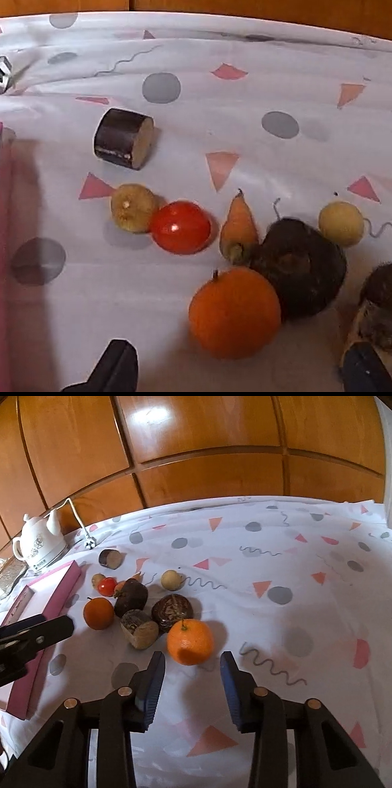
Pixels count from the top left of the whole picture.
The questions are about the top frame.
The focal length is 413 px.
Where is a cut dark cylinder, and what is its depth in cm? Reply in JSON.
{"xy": [122, 136], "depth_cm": 23.6}
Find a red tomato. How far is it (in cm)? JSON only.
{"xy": [180, 227], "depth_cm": 20.5}
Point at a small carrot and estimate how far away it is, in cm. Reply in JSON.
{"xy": [237, 227], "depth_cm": 21.3}
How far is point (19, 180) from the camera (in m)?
0.229
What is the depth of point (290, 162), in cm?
28.9
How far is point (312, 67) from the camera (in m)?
0.390
